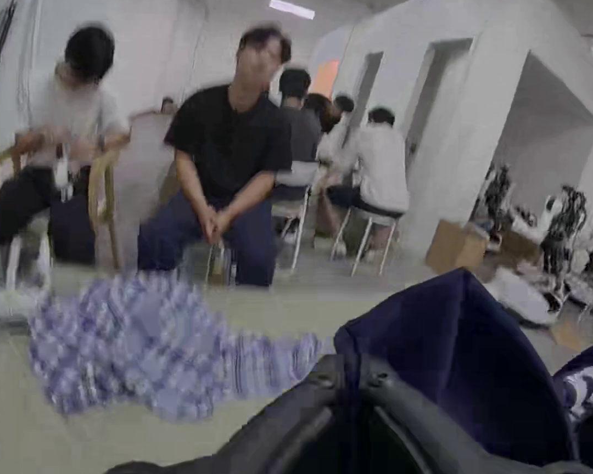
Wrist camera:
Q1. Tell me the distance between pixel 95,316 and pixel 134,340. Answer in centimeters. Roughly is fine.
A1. Just about 12 cm.

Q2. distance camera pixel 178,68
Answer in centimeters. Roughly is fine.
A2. 736 cm.

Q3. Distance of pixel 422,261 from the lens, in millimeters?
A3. Estimated at 2829 mm.

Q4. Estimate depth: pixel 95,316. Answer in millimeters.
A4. I'd say 624 mm.

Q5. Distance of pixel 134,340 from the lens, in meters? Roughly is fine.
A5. Roughly 0.62 m from the viewpoint.

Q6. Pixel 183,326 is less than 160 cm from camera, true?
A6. yes

